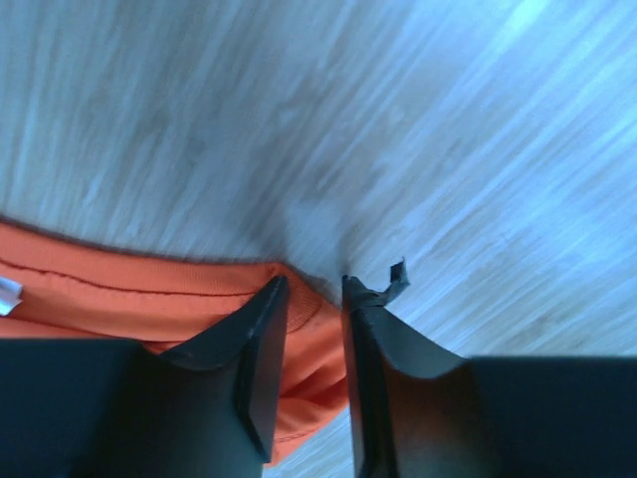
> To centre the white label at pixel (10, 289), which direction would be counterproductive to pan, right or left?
right
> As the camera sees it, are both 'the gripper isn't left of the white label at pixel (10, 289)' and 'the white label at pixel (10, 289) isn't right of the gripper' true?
yes
